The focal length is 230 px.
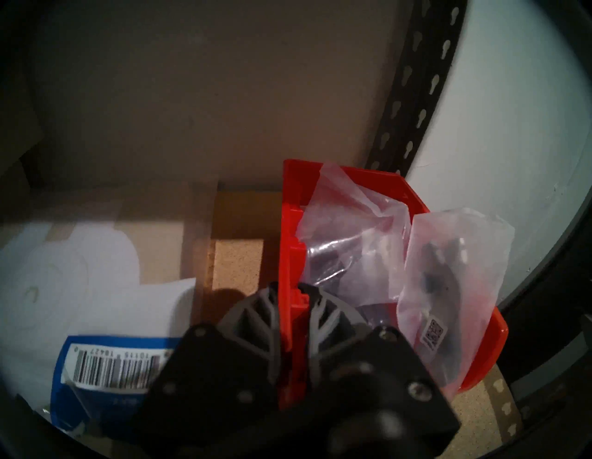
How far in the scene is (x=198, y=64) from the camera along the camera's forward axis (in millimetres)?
195

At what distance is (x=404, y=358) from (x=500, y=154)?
17.79 inches

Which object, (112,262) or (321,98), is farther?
(321,98)

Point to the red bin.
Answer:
[413, 195]

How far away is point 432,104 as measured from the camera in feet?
0.709

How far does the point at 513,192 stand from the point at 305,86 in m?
0.492

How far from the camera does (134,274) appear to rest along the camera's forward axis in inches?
4.37

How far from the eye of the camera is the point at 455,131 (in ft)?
0.955

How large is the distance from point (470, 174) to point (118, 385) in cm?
48.5

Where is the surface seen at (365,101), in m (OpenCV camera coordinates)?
(0.082, -0.146, 0.246)

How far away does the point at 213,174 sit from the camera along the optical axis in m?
0.275

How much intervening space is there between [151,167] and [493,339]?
34.3 centimetres

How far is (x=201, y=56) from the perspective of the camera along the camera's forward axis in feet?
0.625

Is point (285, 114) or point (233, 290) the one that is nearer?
point (233, 290)

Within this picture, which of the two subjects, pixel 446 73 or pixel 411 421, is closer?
pixel 411 421

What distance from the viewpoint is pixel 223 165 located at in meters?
0.270

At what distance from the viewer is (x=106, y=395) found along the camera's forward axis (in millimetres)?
60

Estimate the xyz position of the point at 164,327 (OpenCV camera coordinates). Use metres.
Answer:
(-0.055, 0.042, 0.088)

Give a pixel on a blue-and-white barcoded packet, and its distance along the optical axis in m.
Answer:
(109, 362), 0.070 m
